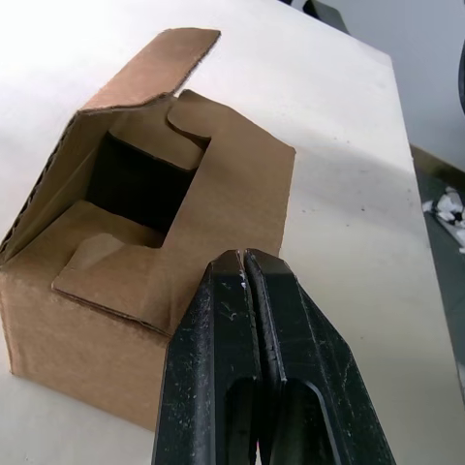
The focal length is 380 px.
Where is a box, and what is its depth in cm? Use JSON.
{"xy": [159, 181], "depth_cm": 13.6}
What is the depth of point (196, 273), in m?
0.095
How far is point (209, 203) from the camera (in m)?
0.115
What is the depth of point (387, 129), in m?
0.367
